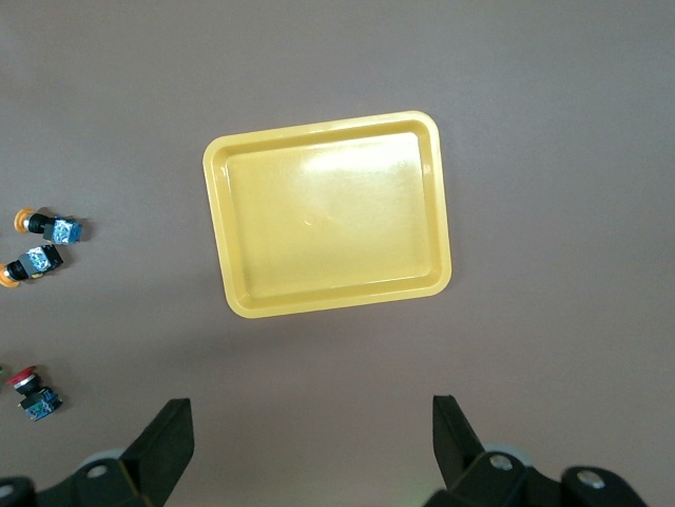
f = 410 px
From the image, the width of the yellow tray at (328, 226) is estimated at 13.1in.
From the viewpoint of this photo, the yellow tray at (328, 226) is 24.1in away.
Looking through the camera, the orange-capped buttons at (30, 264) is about 23.4in away.
